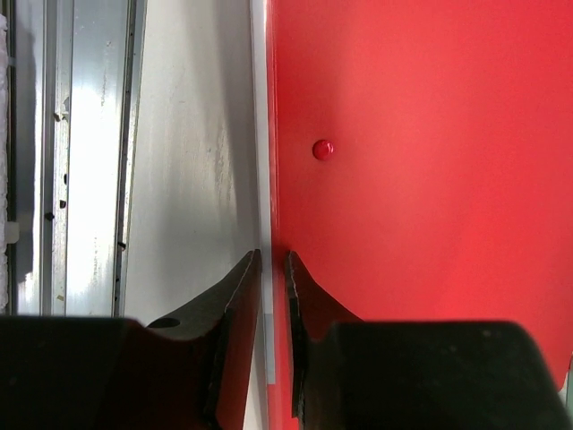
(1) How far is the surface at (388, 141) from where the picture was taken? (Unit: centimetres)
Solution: The camera is 15.7 cm from the surface at (388, 141).
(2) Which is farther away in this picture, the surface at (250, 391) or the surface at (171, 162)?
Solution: Looks like the surface at (250, 391).
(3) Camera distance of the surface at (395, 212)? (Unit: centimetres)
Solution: It's 16.4 cm away.
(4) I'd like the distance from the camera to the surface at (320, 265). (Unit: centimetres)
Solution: 16.3 cm from the camera.
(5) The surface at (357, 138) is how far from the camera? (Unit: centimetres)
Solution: I'd estimate 15.4 cm.
